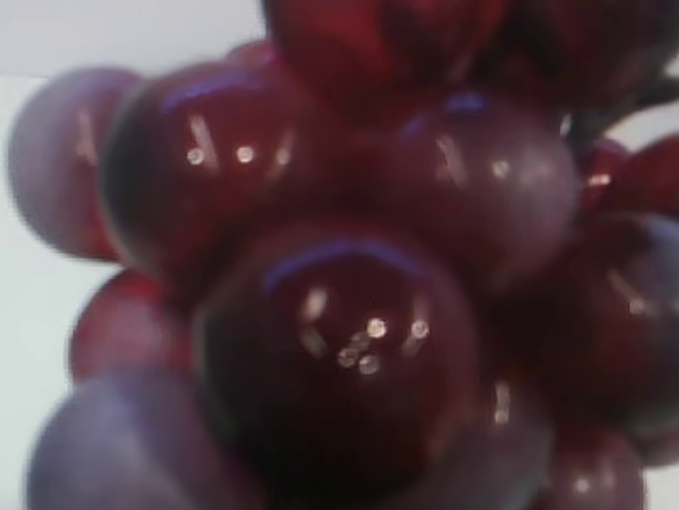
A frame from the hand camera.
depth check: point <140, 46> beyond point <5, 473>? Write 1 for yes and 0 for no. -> 1
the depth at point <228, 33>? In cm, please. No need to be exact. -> 80
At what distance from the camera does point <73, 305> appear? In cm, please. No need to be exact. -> 49
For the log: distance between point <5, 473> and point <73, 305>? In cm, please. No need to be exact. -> 14
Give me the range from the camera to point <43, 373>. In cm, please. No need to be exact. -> 44
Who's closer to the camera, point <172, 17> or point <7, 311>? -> point <7, 311>
